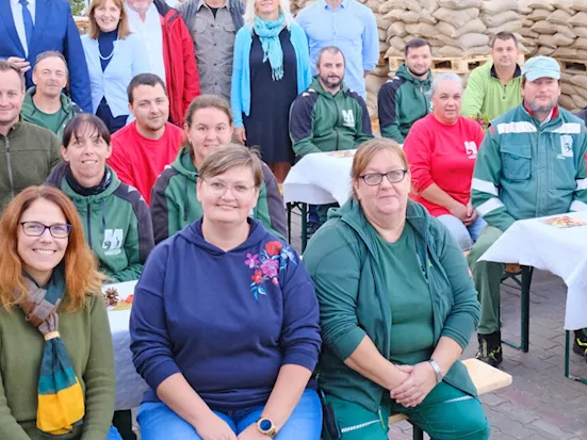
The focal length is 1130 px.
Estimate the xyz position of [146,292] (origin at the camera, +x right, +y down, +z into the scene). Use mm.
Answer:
(-469, 233, 3689)

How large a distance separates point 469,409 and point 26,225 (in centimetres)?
159

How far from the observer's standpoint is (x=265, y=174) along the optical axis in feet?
15.7

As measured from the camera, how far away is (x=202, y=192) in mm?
3719

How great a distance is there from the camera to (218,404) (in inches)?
146

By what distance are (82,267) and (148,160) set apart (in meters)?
2.19

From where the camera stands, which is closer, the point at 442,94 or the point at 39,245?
the point at 39,245

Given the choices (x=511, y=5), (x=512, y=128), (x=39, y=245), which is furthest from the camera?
(x=511, y=5)

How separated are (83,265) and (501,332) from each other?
325cm

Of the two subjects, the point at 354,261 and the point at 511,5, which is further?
the point at 511,5

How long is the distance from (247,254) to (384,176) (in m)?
0.53

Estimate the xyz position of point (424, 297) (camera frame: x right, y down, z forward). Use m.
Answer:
(0.45, 0.27, 3.89)

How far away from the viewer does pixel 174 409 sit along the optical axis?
365cm

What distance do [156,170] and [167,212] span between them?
0.68 meters

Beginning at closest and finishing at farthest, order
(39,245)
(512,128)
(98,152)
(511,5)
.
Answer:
(39,245), (98,152), (512,128), (511,5)

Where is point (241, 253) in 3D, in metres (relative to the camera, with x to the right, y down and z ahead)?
(-0.17, 0.11, 3.72)

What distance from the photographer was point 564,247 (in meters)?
5.17

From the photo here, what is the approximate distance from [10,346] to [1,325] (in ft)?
0.22

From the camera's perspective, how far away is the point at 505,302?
22.6 ft

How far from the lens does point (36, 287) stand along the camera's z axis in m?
3.46

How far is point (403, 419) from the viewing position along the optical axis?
3.98 meters

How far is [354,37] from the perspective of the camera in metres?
8.67

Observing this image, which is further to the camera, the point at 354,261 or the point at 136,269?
the point at 136,269
